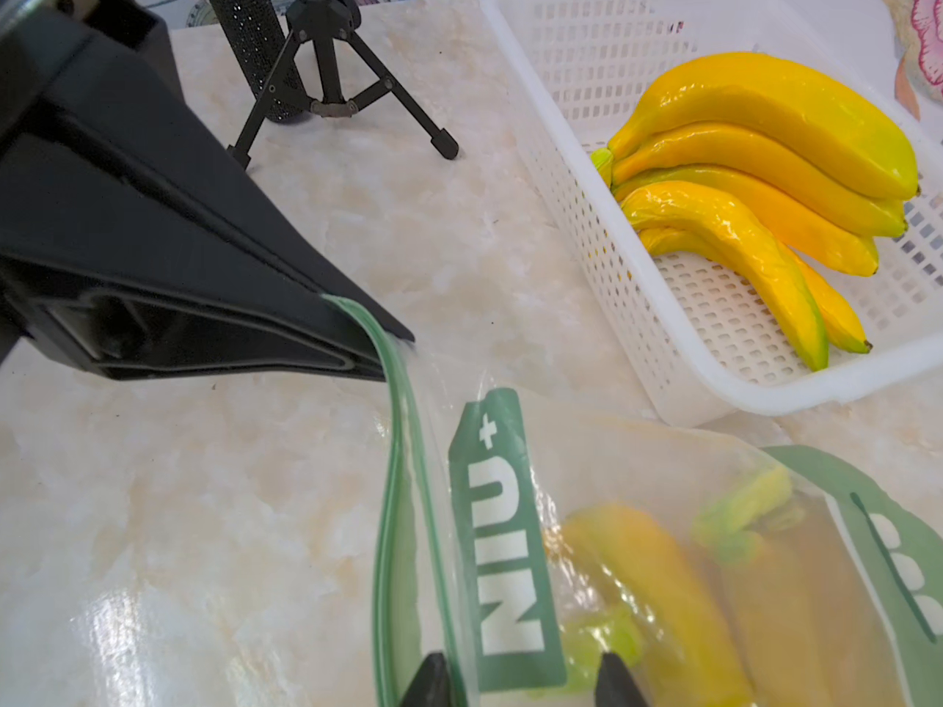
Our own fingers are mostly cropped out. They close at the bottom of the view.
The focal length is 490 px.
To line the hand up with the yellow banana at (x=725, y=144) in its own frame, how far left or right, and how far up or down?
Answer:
It's 13.1cm to the right and 8.8cm up.
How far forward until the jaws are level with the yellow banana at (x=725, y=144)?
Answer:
31.8cm more.
